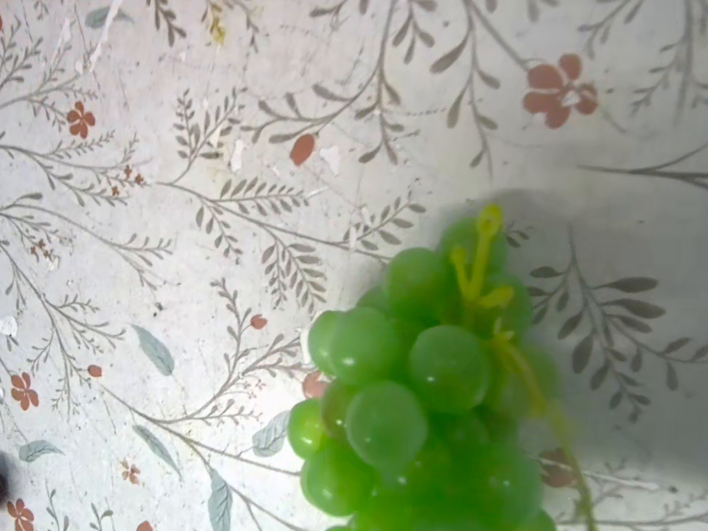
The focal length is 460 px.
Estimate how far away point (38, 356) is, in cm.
21.8
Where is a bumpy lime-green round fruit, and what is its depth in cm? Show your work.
Pixel: (449, 365)
Edge pixels: (408, 369), (491, 369)
Span in the image = 491 - 408 = 83 px
Actual span ≈ 1.8 cm
Distance from the camera = focal length · actual span / span in the image = 460 · 1.8 / 83 = 10.0 cm
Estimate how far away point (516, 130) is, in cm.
13.7
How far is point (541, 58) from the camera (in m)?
0.132
